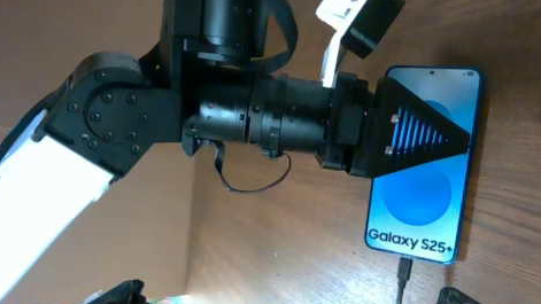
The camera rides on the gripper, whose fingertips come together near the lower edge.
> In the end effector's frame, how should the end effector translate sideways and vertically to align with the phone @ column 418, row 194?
Right by 10.6 centimetres; down by 8.1 centimetres.
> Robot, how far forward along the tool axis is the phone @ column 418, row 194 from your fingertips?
About 20.5 centimetres.
